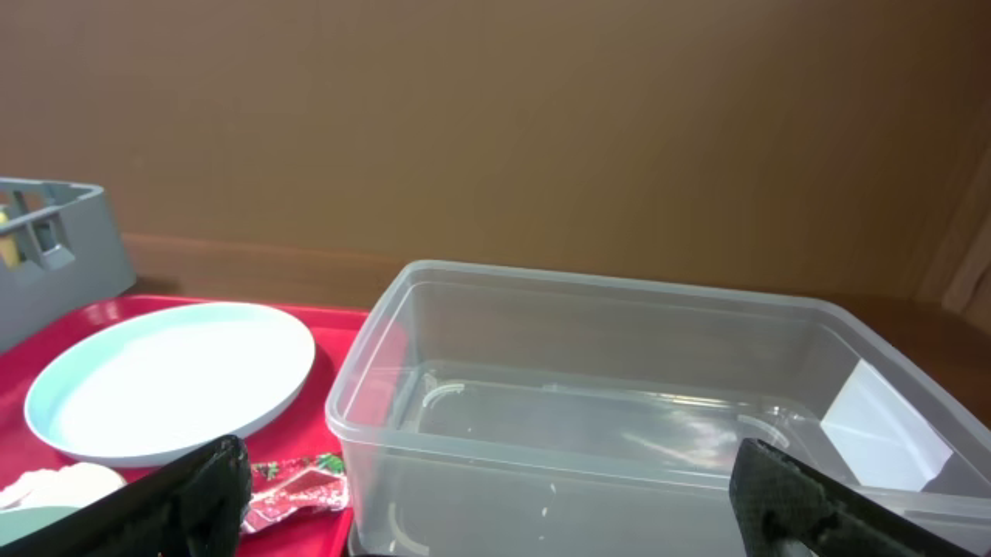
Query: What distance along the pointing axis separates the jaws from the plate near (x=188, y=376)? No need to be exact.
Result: approximately 10 in
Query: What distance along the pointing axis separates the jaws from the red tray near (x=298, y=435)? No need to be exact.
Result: approximately 8 in
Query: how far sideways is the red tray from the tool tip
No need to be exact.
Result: left 5 in
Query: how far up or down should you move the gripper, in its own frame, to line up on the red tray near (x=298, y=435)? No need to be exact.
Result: down 7 in
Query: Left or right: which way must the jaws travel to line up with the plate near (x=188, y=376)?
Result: left
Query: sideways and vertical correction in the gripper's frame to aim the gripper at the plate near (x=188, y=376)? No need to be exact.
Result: left 9 in; down 6 in
